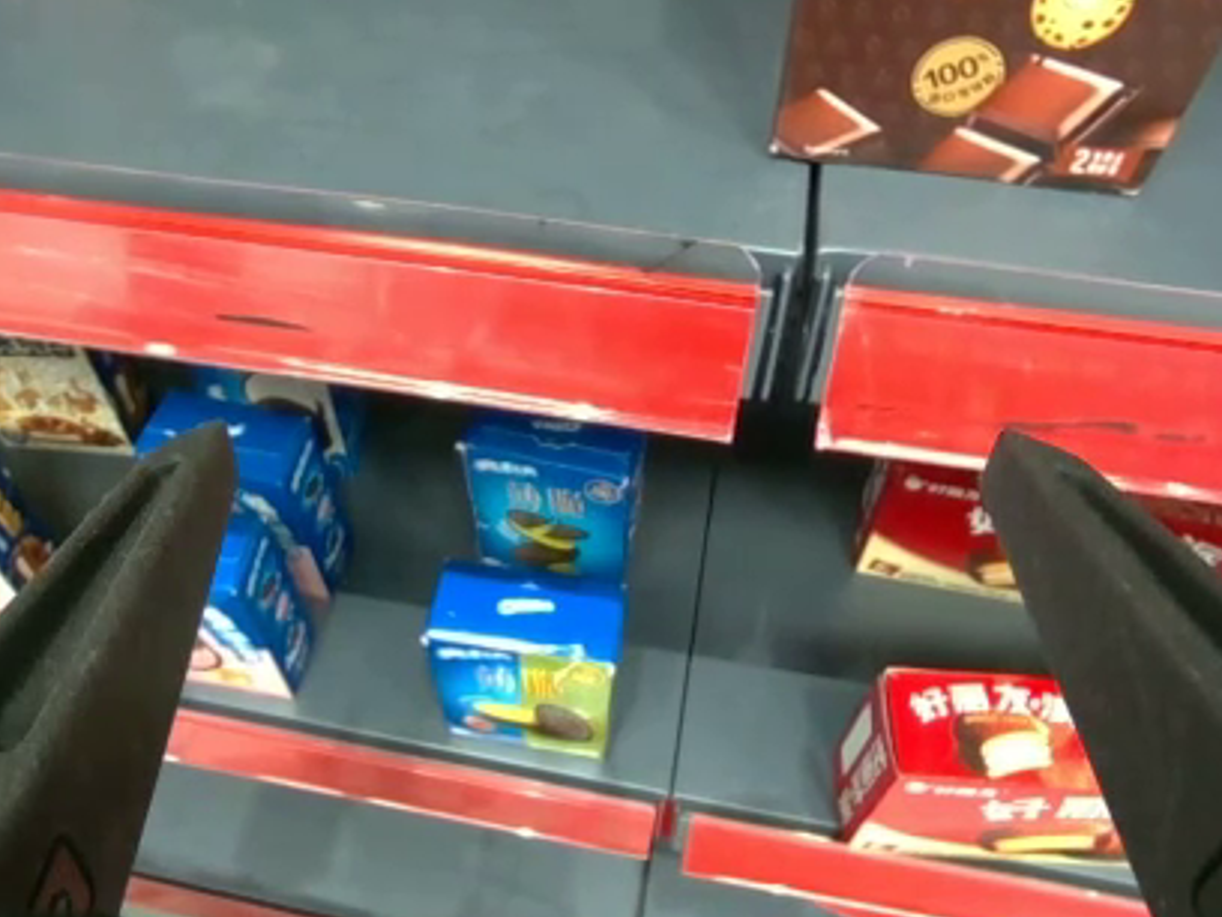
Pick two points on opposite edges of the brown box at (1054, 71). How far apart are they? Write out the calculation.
Physical size ≈ 8.7 cm
Edge pixels: (786, 71), (1208, 71)
Size in the image = 1208 − 786 = 422 px
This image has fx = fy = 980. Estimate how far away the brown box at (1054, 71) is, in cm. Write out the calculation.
Distance = focal length × physical size ÷ size in the image = 980 × 8.7 ÷ 422 = 20.2 cm
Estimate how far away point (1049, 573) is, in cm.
10.6
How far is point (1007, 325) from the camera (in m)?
0.22
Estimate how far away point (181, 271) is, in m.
0.26
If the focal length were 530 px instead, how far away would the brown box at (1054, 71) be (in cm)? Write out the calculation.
Distance = focal length × physical size ÷ size in the image = 530 × 8.7 ÷ 422 = 10.9 cm
